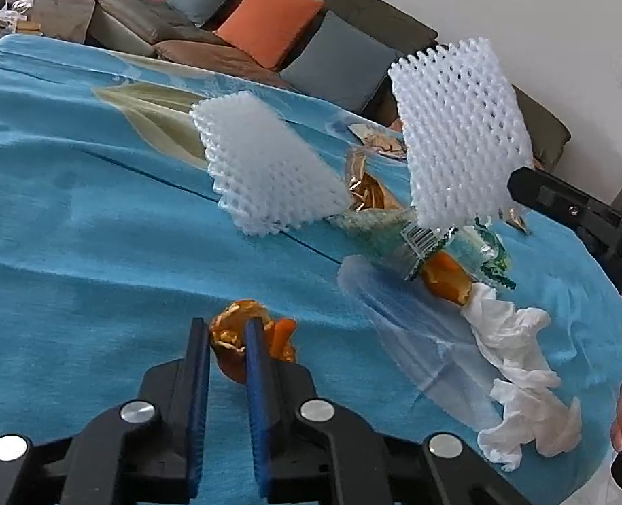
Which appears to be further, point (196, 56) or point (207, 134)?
point (196, 56)

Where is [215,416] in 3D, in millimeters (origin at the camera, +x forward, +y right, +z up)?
(131, -30, -56)

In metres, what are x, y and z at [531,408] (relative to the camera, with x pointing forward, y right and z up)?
(0.193, 0.123, -0.084)

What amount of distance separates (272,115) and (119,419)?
0.789 ft

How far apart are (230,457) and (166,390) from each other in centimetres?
5.2

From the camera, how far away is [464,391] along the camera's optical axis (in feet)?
0.668

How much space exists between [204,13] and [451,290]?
192.5 centimetres

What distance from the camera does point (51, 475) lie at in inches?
2.28

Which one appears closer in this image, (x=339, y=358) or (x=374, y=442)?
(x=374, y=442)

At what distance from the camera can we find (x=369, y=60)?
4.690 feet

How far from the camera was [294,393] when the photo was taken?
0.090 m

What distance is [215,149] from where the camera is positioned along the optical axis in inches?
9.03

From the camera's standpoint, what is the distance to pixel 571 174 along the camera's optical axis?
1.423m

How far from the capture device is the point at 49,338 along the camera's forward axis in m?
0.114

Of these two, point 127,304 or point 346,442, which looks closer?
point 346,442

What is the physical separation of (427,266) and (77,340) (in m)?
0.201

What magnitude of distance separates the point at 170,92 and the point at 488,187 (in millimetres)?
240

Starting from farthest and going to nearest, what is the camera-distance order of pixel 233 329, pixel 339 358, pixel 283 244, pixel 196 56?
pixel 196 56
pixel 283 244
pixel 339 358
pixel 233 329

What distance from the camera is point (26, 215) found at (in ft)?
0.469

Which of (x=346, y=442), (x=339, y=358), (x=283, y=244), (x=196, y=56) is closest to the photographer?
(x=346, y=442)

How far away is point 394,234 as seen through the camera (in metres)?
0.257

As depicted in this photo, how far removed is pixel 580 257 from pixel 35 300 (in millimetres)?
695

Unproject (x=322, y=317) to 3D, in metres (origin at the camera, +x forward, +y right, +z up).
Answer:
(0.190, 0.006, -0.029)
